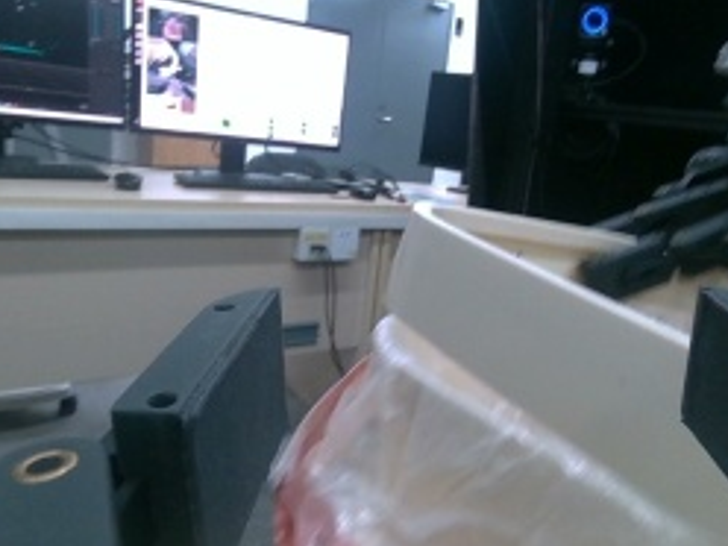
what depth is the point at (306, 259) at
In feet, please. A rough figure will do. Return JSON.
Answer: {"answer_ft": 5}
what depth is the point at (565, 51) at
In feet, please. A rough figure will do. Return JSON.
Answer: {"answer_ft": 5}
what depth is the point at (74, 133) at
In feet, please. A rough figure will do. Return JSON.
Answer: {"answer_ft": 7}
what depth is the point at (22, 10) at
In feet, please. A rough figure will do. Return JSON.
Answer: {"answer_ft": 5}
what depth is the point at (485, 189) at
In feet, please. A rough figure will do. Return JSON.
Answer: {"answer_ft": 5}
